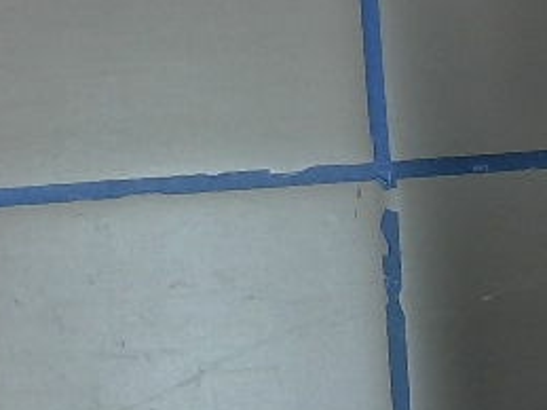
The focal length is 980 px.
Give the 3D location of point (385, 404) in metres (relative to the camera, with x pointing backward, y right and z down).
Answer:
(-0.550, 0.062, 0.110)

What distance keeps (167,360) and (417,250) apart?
15.1cm

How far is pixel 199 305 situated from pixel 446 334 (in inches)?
5.41

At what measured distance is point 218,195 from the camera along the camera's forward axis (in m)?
0.545

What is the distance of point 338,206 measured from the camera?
539 millimetres

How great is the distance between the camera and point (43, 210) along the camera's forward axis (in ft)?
1.822

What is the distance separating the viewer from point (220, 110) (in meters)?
0.539

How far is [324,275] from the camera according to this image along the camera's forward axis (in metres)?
0.545

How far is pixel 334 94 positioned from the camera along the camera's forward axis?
0.532 meters

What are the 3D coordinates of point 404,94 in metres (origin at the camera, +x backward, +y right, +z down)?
(-0.528, 0.071, -0.060)

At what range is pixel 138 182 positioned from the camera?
548 mm

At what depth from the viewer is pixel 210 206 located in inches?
21.49

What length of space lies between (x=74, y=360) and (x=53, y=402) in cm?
2.7

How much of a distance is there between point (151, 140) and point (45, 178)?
0.062m

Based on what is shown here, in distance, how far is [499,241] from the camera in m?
0.533

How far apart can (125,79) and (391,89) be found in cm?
14.6

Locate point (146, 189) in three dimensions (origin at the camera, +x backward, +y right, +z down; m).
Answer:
(-0.548, -0.069, -0.009)

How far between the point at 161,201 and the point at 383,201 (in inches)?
4.81
